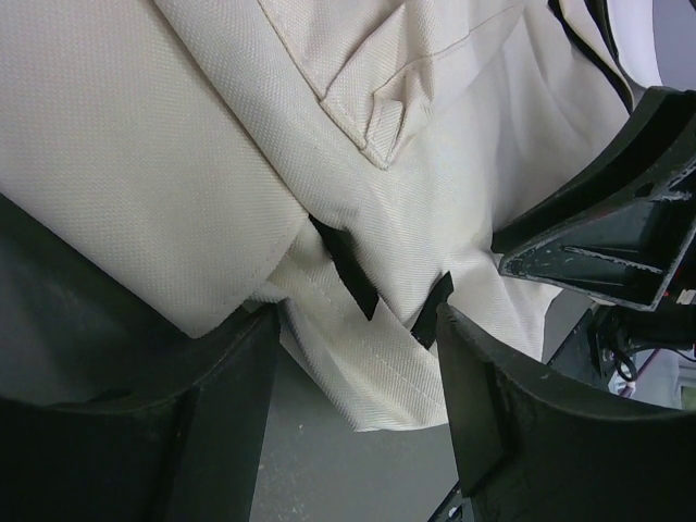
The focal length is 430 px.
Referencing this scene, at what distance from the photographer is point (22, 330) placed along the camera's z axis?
0.358 ft

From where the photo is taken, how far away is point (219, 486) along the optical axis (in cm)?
8.7

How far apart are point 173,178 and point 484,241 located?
172 mm

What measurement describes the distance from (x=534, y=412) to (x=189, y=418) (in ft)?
0.19

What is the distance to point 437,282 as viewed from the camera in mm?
195

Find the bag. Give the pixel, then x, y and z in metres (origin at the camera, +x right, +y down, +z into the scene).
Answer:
(218, 163), at (-0.040, -0.029, 0.125)

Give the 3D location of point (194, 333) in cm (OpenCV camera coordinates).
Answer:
(-4.8, 2.1, 12.7)

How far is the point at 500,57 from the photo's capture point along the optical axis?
0.818 ft

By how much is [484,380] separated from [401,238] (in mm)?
85

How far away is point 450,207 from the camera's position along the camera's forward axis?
204mm

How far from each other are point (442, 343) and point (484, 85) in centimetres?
16.4

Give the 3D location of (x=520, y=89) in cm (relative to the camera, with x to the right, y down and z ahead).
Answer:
(10.5, -10.8, 26.4)

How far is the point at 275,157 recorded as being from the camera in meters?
0.13

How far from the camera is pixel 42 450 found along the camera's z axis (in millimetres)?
44

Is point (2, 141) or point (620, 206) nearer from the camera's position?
point (2, 141)

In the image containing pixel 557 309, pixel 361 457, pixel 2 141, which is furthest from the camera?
pixel 557 309

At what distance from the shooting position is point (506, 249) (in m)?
0.25

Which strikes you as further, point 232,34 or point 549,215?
point 549,215
